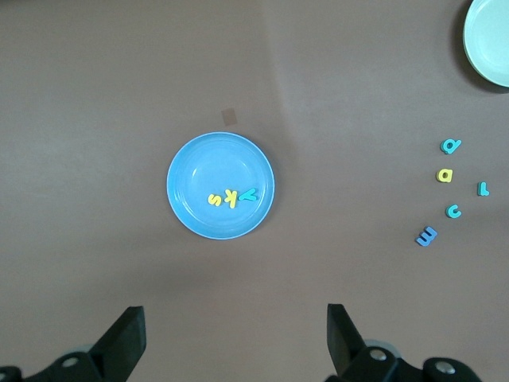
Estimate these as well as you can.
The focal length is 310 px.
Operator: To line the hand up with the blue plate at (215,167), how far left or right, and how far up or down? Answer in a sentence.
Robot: Aligning the claw with the blue plate in the tool frame takes 70 millimeters left and 76 millimeters up.
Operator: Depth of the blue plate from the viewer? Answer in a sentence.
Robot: Along the camera's viewing axis, the blue plate is 583 millimeters out.
